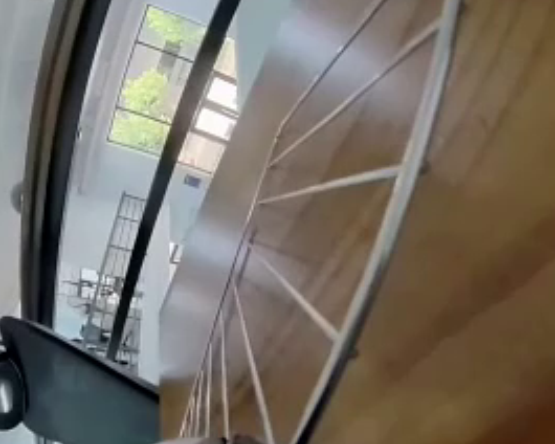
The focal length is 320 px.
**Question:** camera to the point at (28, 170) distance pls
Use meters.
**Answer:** Approximately 0.443 m.

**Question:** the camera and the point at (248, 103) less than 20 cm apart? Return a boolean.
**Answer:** false

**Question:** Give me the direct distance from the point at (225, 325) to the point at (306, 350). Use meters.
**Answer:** My estimate is 0.100 m.

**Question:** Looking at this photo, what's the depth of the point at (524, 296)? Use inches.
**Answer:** About 3.1 in from the camera.

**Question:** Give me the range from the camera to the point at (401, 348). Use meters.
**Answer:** It's about 0.108 m away.

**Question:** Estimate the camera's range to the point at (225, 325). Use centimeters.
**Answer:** The point at (225, 325) sits about 23.2 cm away.

